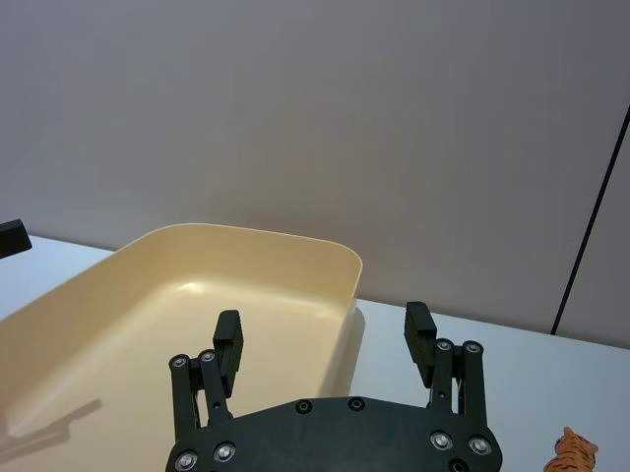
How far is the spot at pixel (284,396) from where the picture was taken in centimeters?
33.4 cm
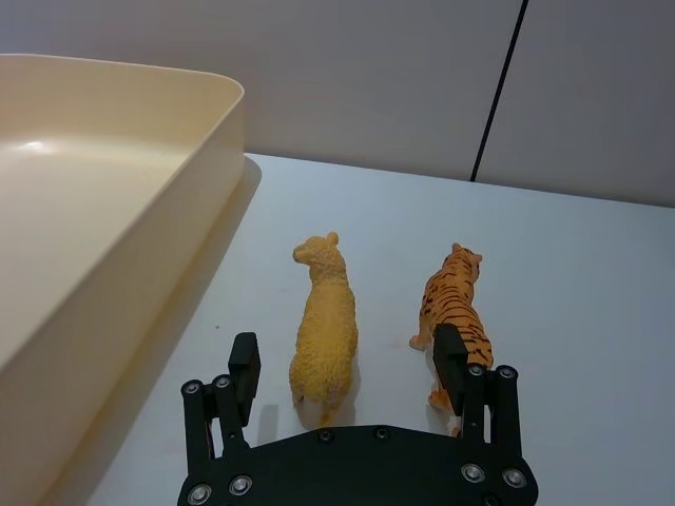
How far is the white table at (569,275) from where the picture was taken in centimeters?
31.2 cm
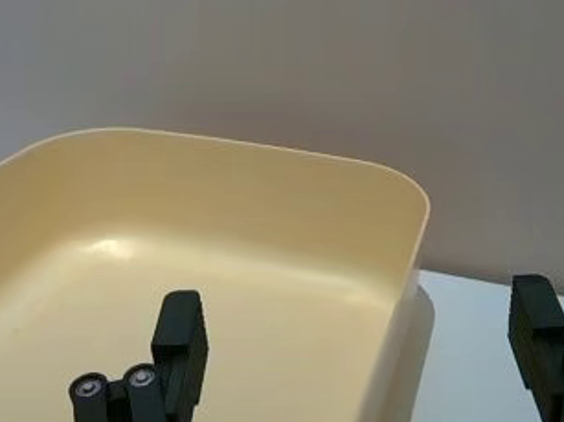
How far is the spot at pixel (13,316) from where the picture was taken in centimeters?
42.6 cm
